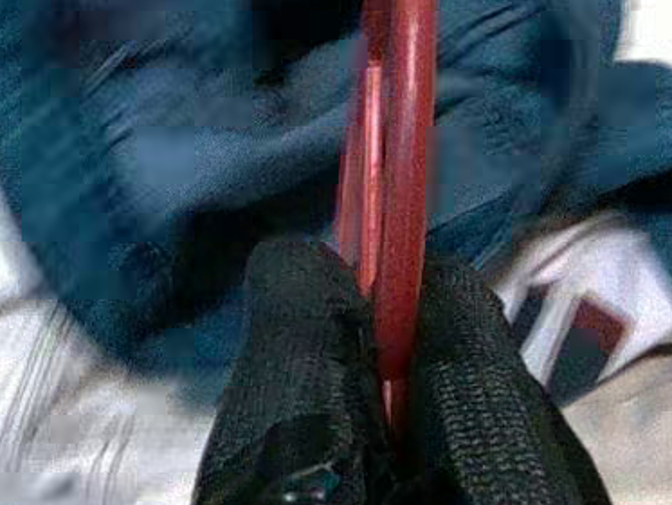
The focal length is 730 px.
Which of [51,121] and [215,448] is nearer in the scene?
[215,448]

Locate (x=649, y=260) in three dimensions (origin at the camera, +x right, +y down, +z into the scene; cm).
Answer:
(9.1, 0.2, 21.5)

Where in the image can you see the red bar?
[399, 53]

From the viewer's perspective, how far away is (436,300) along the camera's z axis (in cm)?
7.6

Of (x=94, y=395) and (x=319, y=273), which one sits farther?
(x=94, y=395)

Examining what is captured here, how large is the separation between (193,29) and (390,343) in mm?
154

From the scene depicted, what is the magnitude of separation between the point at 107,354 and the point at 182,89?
0.080m

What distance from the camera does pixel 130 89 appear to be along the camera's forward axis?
0.202 meters

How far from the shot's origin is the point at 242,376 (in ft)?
0.224

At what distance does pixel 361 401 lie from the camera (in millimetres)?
63

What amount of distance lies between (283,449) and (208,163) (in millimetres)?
147

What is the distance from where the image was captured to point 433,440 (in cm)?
6.2

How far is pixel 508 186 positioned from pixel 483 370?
0.140 metres

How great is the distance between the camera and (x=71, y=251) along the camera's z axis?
0.201 meters

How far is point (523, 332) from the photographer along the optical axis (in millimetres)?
213

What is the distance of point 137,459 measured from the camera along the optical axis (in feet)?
0.789

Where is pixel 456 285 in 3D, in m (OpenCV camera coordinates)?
(0.013, 0.003, 0.078)
